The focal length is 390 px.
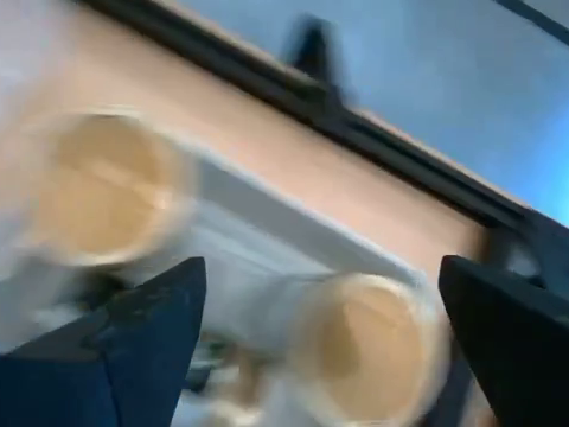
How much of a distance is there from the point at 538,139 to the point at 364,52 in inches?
24.42

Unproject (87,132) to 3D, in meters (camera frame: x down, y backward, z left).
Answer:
(-0.031, -0.146, 0.075)

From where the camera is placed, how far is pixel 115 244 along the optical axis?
0.14 m

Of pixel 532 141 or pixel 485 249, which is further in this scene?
pixel 532 141

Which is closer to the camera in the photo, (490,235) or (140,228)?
(140,228)

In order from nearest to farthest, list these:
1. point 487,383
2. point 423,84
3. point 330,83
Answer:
point 487,383 → point 330,83 → point 423,84

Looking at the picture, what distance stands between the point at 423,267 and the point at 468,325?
191mm

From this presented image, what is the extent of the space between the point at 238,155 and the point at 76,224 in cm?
14.1

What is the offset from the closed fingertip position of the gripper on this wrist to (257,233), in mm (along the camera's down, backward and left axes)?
(-6, -133, 28)

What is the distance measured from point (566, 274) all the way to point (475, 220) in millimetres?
71

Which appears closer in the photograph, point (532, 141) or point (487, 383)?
point (487, 383)

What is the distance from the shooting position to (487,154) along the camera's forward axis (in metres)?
1.15

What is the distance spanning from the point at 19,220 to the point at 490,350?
256 millimetres

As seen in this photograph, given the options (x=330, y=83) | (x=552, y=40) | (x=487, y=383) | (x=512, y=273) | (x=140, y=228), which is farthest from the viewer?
(x=552, y=40)

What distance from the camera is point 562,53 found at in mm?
1287

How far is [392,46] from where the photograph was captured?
1.15 meters

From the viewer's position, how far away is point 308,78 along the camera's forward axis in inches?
10.57

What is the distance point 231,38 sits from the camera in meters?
0.27

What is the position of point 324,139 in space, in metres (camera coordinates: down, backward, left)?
(-0.054, -0.279, -0.029)

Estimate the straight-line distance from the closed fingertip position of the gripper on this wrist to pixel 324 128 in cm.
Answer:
16.8

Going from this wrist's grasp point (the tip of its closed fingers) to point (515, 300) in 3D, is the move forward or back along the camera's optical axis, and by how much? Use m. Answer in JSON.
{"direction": "back", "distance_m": 0.031}

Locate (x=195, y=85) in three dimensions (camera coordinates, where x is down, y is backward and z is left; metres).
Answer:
(-0.090, -0.271, 0.063)

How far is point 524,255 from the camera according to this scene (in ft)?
0.89

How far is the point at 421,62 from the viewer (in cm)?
116.6

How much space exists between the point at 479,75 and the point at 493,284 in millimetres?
1332

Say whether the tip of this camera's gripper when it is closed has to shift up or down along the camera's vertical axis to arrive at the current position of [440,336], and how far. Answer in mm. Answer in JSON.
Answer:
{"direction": "down", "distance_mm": 66}

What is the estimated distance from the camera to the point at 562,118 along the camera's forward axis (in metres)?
1.24
